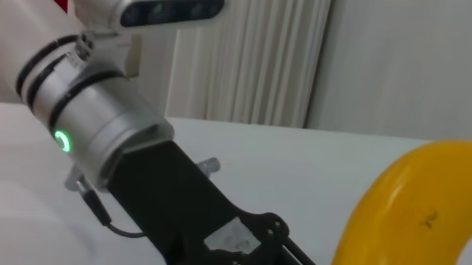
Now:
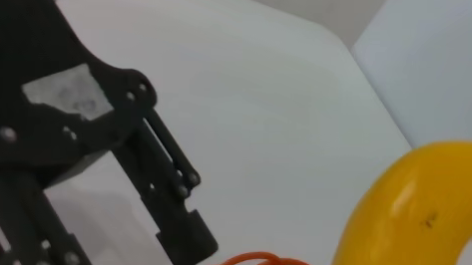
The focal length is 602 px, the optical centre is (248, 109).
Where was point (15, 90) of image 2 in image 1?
[200, 243]
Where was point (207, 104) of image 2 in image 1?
[341, 227]
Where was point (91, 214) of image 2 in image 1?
out of view
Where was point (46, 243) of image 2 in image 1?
out of view
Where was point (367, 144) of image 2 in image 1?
out of view
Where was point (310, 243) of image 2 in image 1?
out of view
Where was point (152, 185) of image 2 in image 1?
out of view
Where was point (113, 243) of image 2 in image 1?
out of view
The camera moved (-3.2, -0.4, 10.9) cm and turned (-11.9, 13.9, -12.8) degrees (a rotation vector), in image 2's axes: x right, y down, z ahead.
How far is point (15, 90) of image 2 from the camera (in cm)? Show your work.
Match in image 1: (200, 243)
Lens distortion: small
Corrected for the turn = (200, 243) rotated by (11.9, -13.9, 12.8) degrees = (35, 89)
Parallax in x = 35 - 15 = 20 px
Pixels from centre = 35 - 248 = -213 px
Depth = (focal length * move right - pixels from centre * move ahead) / parallax = (602 * (-3.2) - (-213) * 10.9) / 20 = (-1926.4 - (-2321.7)) / 20 = 395.3 / 20 = 19.8 cm
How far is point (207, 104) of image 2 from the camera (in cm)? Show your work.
Match in image 1: (341, 227)
Lens distortion: small
Corrected for the turn = (341, 227) rotated by (11.9, -13.9, 12.8) degrees = (180, 102)
Parallax in x = 180 - 207 = -27 px
Pixels from centre = 180 - 248 = -68 px
Depth = (focal length * move right - pixels from centre * move ahead) / parallax = (602 * (-3.2) - (-68) * 10.9) / (-27) = (-1926.4 - (-741.2)) / (-27) = -1185.2 / (-27) = 43.9 cm
